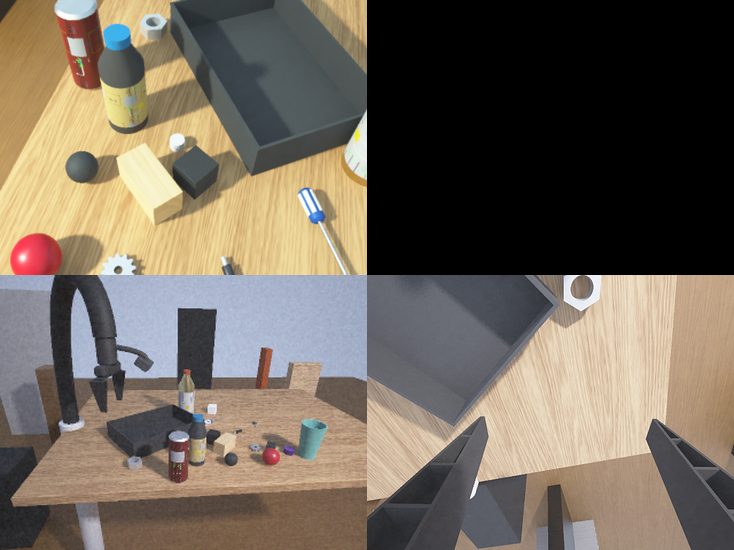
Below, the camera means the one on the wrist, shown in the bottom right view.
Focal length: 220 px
Point (678, 396) is further than the nut at (588, 298) by how much (centimeters)? Reply in plain English.
Just about 117 cm.
how far apart the nut at (588, 298) and point (722, 313)
Report lengths in centimeters. Reply in plain English.
129 cm or so.
please estimate depth for point (722, 313)
Report lengths in centimeters. Reply in plain English.
Looks like 114 cm.
I want to know how far point (518, 509) is from point (678, 396). Report lengths in centimeters. Reply in plain English.
About 124 cm.
I'm wondering how far point (729, 411) is from point (489, 505). Report lengths in centimeters. Reply in plain English.
Roughly 162 cm in a straight line.
Is point (470, 340) out past 21 cm from the camera? Answer yes or no.
yes
